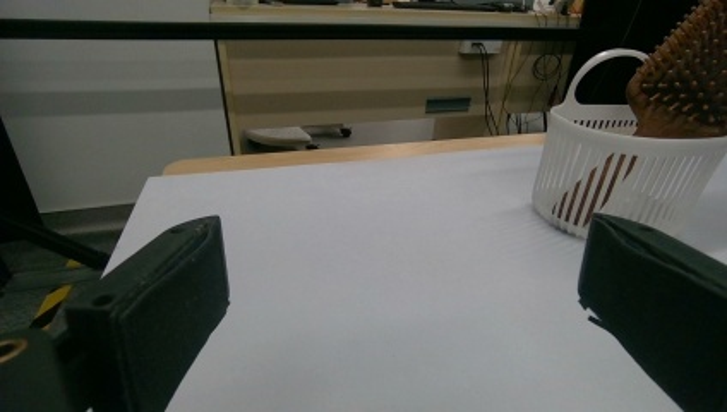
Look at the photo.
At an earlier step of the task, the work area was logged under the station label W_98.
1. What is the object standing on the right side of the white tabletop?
It is a white plastic basket with a handle, holding a brush.
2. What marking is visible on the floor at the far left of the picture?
The floor bears a marking with yellow and black diagonal stripes.
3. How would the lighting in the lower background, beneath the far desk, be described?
Dim and shadowy
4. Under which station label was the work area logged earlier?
W_98
5. How far does the surface at [648, 33] lie from the point of view of this shot, in meters? Roughly is fine. Just the number.
1.23
6. need distance the surface at [90, 275] to the basket near [626, 184]
Give it in meters. Roughly is fine. Just the number.
1.45
7. Which of the surface at [345, 48] and the basket near [626, 184] is at the greater distance from the camera?
surface at [345, 48]
